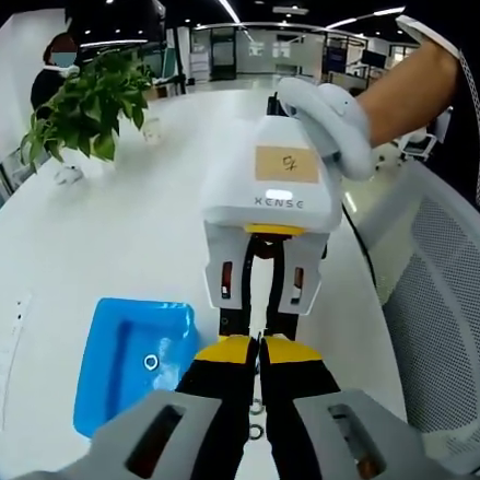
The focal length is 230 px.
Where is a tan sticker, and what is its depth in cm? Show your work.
Pixel: (293, 165)
Edges: (256, 162), (317, 166)
Size in pixels = √((317 - 256)² + (166 - 162)²) = 61 px
Actual size ≈ 2.5 cm
Distance = focal length × actual size / size in pixels = 230 × 2.5 / 61 = 9.4 cm
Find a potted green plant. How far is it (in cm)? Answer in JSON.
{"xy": [80, 119], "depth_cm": 36.6}
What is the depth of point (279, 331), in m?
0.153
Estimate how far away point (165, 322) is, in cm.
23.9
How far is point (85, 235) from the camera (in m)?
0.367
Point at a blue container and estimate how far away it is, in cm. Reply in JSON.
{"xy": [143, 343], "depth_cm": 23.2}
